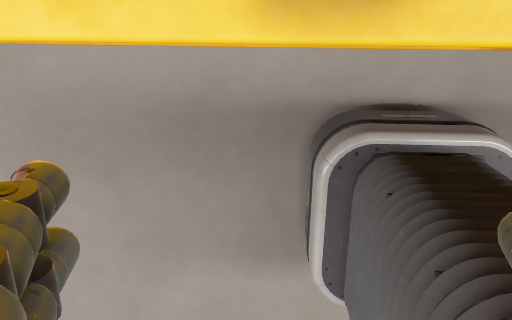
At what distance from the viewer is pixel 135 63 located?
1092 millimetres

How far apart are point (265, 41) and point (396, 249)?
421mm

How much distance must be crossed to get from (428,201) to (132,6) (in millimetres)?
522

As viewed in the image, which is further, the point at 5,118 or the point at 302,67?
the point at 5,118

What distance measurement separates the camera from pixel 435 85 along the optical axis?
107.5 cm

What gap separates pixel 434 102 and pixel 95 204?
1.040 metres

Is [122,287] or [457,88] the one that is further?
[122,287]

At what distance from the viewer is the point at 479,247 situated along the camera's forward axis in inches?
20.00

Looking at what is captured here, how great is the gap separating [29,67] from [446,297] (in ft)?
3.753

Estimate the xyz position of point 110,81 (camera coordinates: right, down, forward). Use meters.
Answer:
(-0.404, -0.218, 1.112)

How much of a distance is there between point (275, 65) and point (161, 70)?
1.022ft

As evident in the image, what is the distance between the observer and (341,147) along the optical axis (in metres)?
0.885

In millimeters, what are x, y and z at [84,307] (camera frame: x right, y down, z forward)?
(-592, 509, 1382)

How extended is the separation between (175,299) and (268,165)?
1.898 feet

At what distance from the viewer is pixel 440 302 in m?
0.468

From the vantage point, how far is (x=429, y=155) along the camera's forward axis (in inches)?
34.14

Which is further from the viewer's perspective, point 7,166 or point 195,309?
point 195,309

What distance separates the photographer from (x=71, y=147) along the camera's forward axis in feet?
3.883

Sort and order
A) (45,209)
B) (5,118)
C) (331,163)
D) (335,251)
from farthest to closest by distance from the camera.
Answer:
(5,118), (335,251), (331,163), (45,209)

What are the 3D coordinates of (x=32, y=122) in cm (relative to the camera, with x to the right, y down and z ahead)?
(-64.9, -10.9, 116.3)

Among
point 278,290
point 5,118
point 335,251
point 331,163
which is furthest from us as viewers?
point 278,290

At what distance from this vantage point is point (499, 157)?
0.870 meters

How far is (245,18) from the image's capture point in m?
0.340
